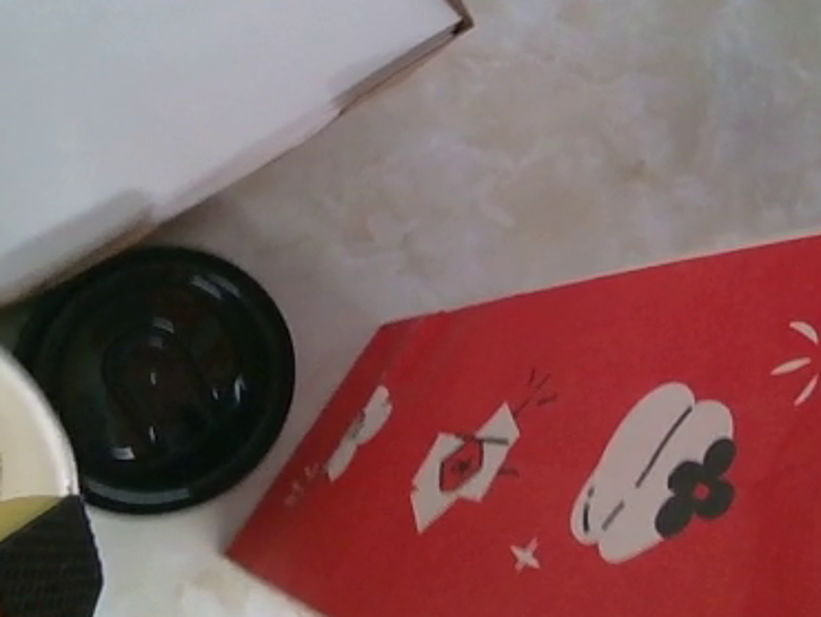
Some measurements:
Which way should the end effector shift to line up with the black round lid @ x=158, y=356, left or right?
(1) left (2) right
1
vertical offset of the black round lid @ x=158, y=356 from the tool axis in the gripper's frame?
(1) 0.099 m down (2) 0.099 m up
1
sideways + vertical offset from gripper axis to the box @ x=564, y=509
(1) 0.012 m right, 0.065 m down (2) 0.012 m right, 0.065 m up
1
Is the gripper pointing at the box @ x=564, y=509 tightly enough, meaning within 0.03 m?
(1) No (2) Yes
1
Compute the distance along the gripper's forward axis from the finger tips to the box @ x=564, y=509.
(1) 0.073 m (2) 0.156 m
1
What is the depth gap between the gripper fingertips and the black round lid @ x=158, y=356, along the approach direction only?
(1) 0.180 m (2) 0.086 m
1
